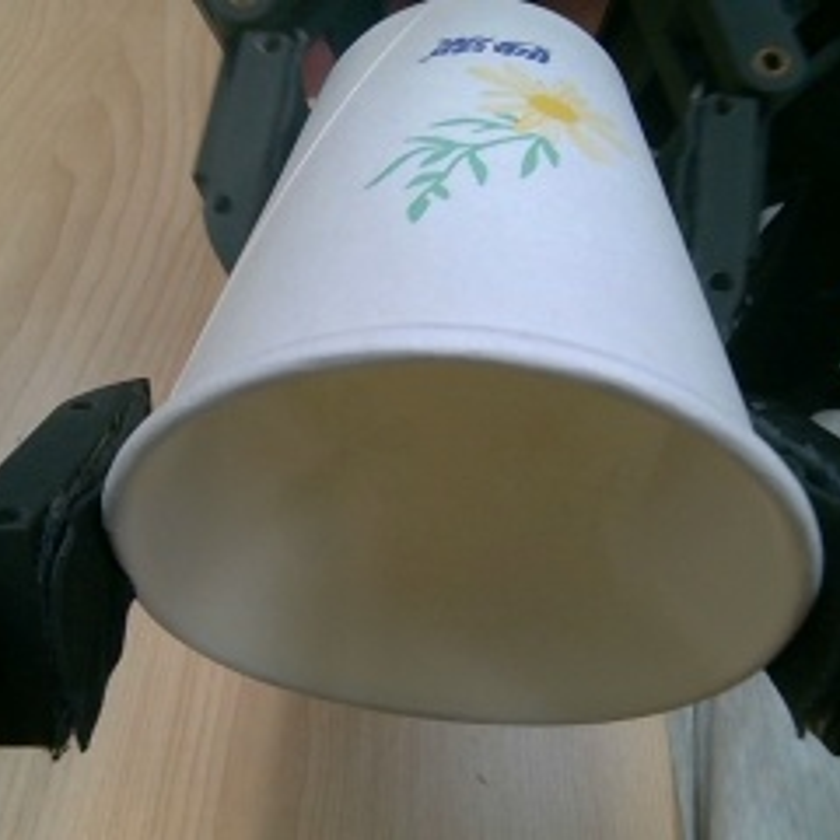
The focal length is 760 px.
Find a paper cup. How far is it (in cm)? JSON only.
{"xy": [442, 302], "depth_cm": 6.0}
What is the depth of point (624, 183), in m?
0.079
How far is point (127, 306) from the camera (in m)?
0.291
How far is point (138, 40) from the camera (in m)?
0.394
